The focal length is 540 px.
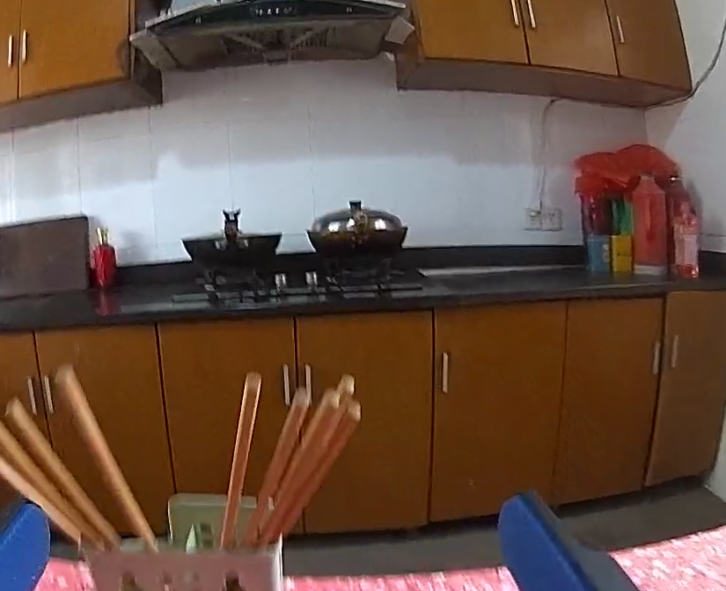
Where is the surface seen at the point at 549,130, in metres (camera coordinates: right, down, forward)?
(0.761, -0.660, 2.028)

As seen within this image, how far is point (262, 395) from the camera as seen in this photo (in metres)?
1.441

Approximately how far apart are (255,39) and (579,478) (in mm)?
1754

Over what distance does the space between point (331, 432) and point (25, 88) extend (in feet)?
5.755

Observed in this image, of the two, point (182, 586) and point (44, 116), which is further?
point (44, 116)

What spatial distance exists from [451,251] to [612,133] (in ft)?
2.947

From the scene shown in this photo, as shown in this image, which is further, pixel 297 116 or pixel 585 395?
pixel 297 116

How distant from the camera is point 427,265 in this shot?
6.625 ft

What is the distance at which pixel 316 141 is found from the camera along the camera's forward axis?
76.16 inches

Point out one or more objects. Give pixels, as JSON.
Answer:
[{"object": "chopsticks", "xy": [106, 458]}]

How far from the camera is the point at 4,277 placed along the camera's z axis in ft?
5.772

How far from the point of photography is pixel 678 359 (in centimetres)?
157.5

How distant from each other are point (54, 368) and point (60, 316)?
0.503ft

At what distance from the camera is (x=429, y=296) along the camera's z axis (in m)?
1.468

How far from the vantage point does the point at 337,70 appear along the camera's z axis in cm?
191.8

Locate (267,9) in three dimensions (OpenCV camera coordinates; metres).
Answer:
(-0.248, -0.853, 1.438)

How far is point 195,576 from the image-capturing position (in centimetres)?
29.8

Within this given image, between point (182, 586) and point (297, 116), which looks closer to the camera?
point (182, 586)
